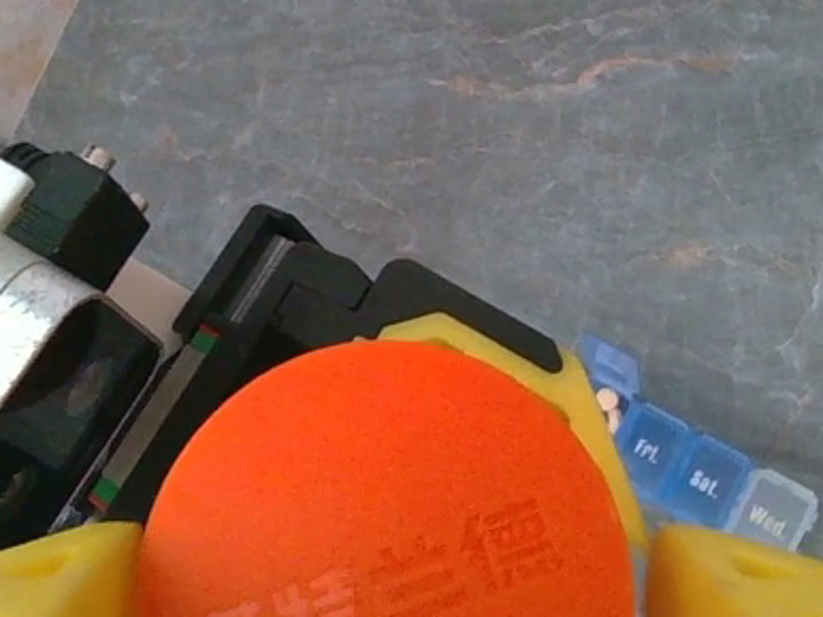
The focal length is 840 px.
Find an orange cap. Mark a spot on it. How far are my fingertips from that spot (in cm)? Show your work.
Where the fingertips would meet: at (399, 563), depth ~ 9.3 cm
Orange cap: at (384, 564), depth ~ 7.9 cm
Forward = object depth - fingertip depth = 7.9 - 9.3 = -1.4 cm
Right of the fingertips ~ -0.1 cm
Down from the fingertips ~ -0.5 cm
Distance = sqrt(forward**2 + right**2 + down**2) = sqrt((-1.4)**2 + (-0.1)**2 + (-0.5)**2) = 1.5 cm
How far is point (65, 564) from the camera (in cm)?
7.9
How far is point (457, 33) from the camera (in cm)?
50.3
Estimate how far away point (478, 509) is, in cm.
8.1
